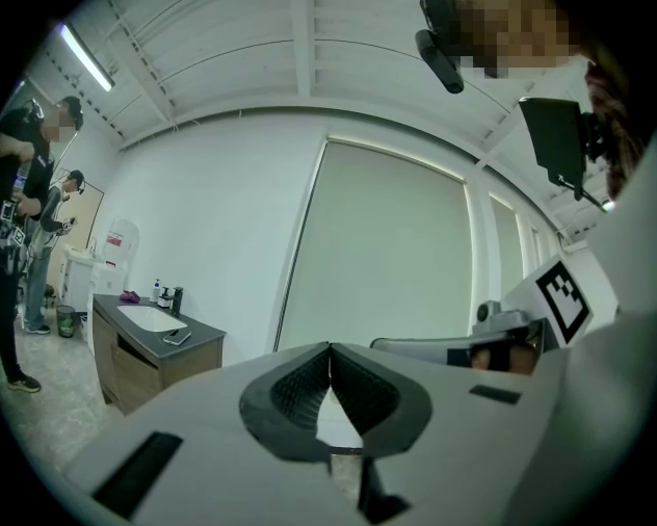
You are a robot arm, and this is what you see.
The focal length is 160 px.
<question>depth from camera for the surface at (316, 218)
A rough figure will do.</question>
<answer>It's roughly 119 cm from the lens.</answer>
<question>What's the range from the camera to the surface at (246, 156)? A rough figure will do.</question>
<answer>108 cm from the camera.</answer>
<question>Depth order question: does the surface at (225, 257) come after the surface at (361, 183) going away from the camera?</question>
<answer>No</answer>
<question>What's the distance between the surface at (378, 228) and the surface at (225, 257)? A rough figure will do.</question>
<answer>Best guess: 112 cm.</answer>
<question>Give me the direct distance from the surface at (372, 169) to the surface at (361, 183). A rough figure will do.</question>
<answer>That's roughly 21 cm.</answer>
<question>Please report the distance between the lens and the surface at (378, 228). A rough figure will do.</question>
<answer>Maybe 119 cm.</answer>
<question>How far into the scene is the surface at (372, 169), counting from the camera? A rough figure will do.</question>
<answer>Roughly 130 cm from the viewpoint.</answer>
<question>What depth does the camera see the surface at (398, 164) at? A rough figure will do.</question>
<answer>It's 134 cm away.</answer>
